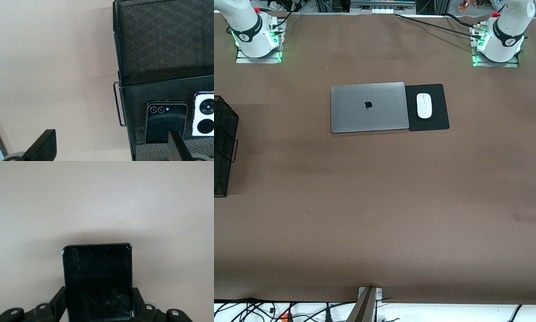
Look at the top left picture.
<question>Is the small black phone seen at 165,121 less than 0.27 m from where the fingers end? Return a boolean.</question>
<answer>true</answer>
